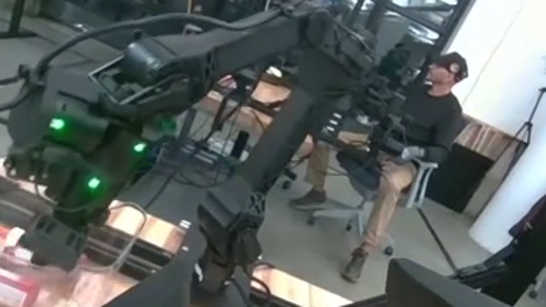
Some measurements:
In the real scene, the spot at (170, 71) and the spot at (270, 300) are separated by 40 cm, point to point.
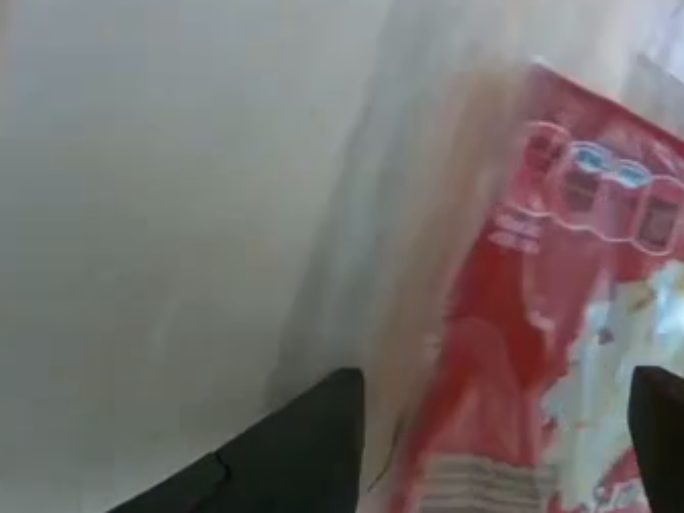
In the real scene, the spot at (503, 278) and the spot at (413, 158) are separated by 2 cm, point to point.
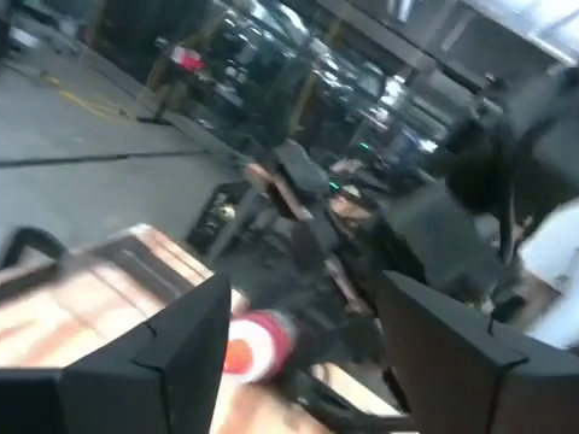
In the real scene, the spot at (139, 180) and the spot at (189, 209) are separated by 47 cm, point to point.
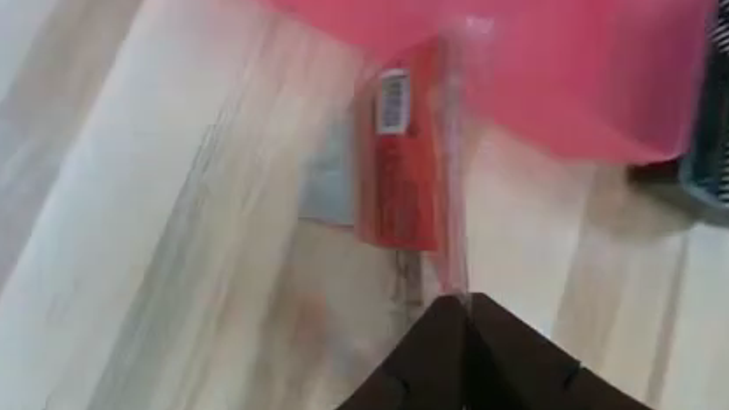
In the real scene, the spot at (2, 335) and the spot at (176, 377) are separated by 6 cm, point to point.
